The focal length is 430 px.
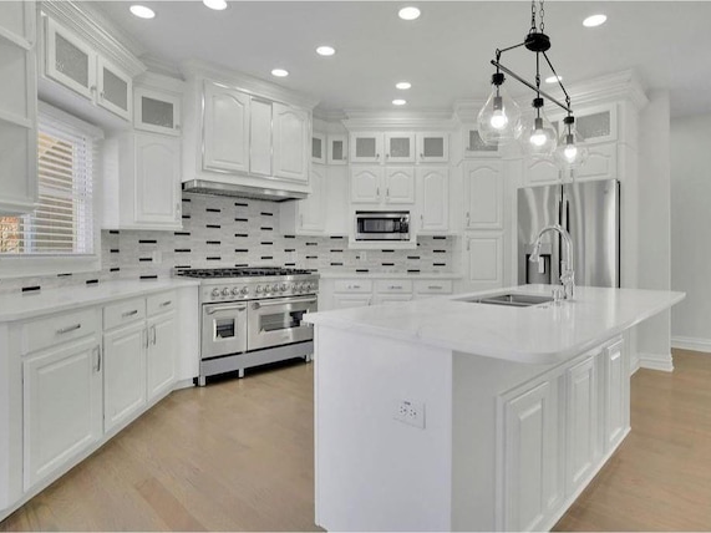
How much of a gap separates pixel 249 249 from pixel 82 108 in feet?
6.58

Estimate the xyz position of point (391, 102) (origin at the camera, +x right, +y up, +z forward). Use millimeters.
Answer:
(390, 1754, 4641)

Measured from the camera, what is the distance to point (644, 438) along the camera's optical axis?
102 inches

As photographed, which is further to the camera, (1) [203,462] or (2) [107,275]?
(2) [107,275]

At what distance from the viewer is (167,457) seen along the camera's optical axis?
2435 millimetres

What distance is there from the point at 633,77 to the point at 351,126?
9.09 ft

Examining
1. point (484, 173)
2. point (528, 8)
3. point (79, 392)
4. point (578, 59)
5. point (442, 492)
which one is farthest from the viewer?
point (484, 173)

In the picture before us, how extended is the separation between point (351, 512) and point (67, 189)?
9.84ft

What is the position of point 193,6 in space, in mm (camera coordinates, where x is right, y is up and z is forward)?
(-1043, 1676, 2848)

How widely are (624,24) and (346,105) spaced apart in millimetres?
2658

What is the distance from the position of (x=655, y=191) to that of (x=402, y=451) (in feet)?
13.7

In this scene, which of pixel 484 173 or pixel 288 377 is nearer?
pixel 288 377

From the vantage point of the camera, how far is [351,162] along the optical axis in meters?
4.97

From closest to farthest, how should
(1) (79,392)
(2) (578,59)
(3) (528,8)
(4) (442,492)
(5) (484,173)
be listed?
1. (4) (442,492)
2. (1) (79,392)
3. (3) (528,8)
4. (2) (578,59)
5. (5) (484,173)

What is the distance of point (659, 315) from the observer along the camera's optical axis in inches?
164

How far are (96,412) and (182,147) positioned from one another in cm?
231

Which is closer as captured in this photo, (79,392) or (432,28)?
(79,392)

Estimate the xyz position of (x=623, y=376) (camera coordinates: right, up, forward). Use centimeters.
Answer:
(152, -62, 240)

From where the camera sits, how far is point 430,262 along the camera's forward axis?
5.29 m

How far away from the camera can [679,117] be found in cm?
497

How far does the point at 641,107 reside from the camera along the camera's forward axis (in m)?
4.19

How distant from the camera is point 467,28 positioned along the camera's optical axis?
3.04 metres

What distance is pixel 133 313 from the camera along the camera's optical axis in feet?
9.33
